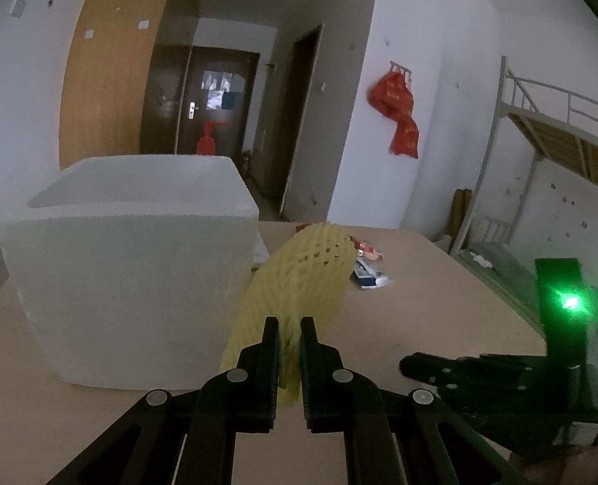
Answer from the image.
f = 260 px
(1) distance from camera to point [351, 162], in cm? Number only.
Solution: 167.7
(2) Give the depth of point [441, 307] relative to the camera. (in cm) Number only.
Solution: 38.4
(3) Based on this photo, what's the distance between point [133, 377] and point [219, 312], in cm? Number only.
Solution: 10.2
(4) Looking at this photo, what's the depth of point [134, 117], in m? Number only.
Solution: 1.158
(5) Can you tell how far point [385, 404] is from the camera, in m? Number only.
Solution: 0.064
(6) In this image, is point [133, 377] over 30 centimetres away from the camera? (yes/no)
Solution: no
